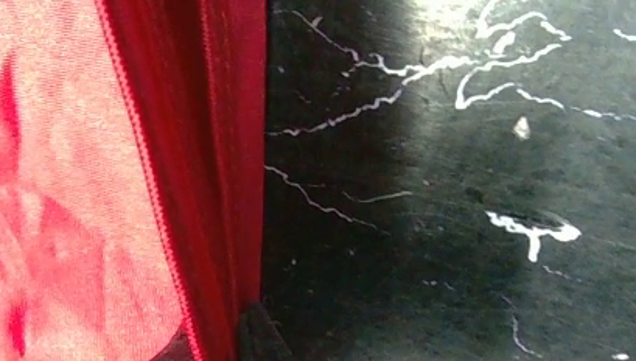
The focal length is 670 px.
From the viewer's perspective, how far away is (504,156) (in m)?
0.129

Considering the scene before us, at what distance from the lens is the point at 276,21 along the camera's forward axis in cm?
13.6

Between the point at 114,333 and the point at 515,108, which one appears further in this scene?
the point at 114,333

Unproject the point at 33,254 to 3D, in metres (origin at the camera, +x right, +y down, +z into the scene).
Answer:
(-0.075, 0.019, 0.169)

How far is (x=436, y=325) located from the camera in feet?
0.465

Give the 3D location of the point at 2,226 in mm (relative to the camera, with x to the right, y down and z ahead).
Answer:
(-84, 12, 170)

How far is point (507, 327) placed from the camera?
137mm

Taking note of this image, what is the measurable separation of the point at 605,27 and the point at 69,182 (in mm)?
119

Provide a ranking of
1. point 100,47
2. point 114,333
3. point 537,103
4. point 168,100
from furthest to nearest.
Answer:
1. point 114,333
2. point 100,47
3. point 537,103
4. point 168,100

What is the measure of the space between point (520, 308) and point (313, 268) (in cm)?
4.3

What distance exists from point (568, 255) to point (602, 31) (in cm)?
4.0

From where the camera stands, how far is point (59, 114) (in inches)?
6.10

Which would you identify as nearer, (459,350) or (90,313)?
(459,350)

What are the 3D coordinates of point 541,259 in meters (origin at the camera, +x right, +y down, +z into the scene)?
(0.042, 0.015, 0.131)

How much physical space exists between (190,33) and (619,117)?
7.4 cm

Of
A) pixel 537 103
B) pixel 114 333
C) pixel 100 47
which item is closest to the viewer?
pixel 537 103

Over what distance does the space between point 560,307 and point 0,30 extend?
13.6 cm

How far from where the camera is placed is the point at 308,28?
135mm

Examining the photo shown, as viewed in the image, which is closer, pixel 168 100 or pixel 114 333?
pixel 168 100

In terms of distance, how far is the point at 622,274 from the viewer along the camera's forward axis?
12.7 cm

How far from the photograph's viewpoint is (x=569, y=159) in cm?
12.5

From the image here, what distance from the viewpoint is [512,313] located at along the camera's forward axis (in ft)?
0.445

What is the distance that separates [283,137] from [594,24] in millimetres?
60
